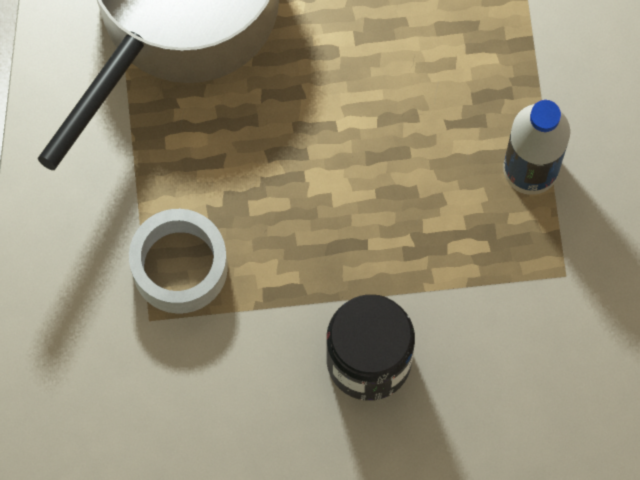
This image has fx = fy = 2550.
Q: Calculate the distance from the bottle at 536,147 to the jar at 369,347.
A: Estimated: 0.26 metres.
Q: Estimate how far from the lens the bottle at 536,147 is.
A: The camera is 2.57 metres from the bottle at 536,147.
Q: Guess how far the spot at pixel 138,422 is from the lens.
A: Approximately 2.65 metres.
